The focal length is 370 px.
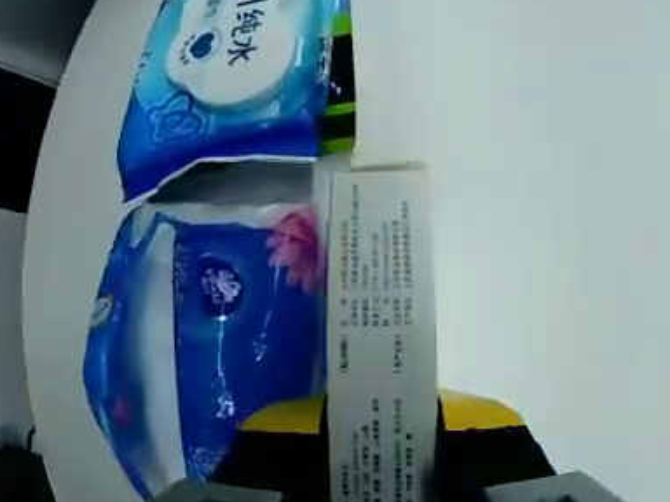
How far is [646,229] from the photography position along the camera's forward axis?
5.19 inches

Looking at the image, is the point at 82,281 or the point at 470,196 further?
the point at 82,281

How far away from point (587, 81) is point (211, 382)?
8.75 inches

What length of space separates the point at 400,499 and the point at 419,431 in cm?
2.0

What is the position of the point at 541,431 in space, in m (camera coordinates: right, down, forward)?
(0.089, 0.083, 0.131)

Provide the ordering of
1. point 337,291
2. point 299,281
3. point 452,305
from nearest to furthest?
point 337,291, point 299,281, point 452,305

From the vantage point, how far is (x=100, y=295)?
0.131m

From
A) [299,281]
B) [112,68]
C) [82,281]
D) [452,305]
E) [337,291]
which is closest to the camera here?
[337,291]

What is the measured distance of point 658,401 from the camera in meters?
0.117

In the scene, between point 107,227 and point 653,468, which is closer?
point 653,468

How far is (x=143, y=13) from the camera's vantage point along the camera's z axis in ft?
0.739

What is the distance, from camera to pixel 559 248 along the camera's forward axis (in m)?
0.141

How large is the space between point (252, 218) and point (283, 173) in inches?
2.08

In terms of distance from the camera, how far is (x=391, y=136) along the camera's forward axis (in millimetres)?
164

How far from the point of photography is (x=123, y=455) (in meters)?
0.106

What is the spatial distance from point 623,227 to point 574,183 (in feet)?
0.110

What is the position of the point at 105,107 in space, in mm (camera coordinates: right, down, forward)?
(-169, -99, 212)

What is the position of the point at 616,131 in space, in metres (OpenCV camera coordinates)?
(0.144, -0.061, 0.141)

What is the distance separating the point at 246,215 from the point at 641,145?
0.195m

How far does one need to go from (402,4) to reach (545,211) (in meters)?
0.143

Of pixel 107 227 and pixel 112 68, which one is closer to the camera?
pixel 107 227

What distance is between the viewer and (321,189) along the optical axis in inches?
6.55

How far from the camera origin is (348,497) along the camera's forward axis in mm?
79
